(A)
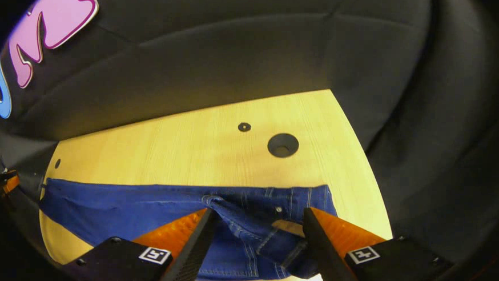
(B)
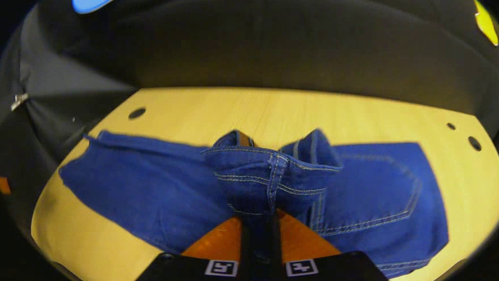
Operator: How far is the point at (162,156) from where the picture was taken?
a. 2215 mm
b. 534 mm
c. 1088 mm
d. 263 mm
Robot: d
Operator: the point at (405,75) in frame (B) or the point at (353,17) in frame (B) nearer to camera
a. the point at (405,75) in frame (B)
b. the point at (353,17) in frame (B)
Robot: b
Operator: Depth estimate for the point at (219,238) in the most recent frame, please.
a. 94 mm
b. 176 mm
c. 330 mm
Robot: a
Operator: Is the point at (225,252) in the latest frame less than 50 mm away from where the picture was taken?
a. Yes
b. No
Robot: b
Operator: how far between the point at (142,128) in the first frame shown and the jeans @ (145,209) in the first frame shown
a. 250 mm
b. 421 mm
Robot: a
